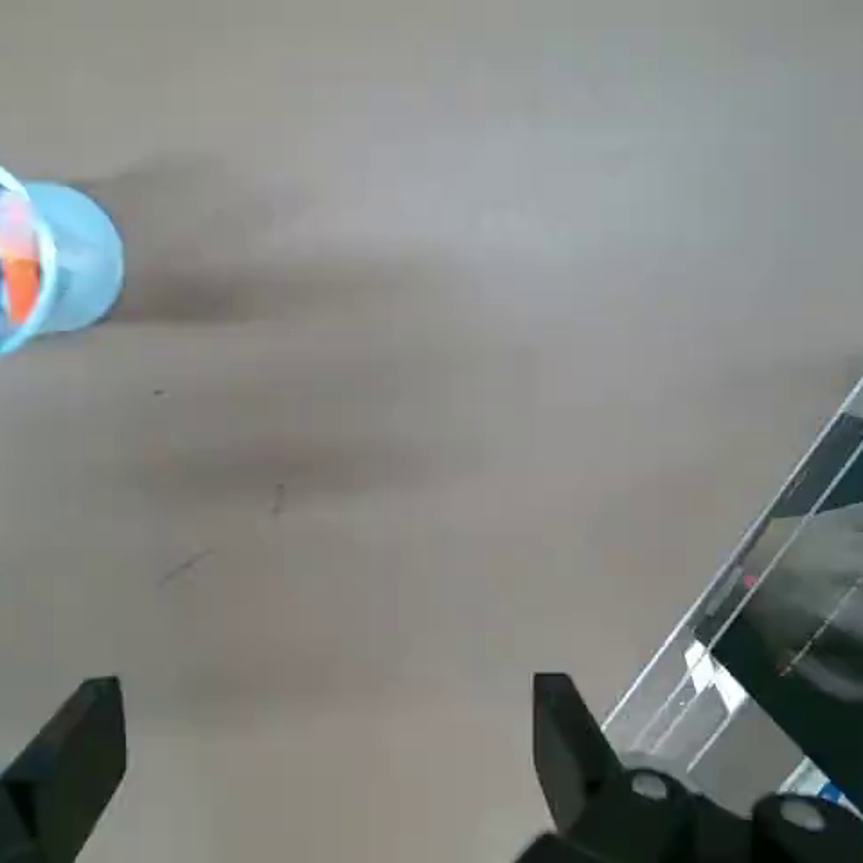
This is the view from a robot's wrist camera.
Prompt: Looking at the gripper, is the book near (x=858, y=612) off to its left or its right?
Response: right

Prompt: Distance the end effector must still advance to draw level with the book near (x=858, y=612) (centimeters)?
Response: 19.2 centimeters

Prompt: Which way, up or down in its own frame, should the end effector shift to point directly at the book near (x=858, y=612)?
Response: down

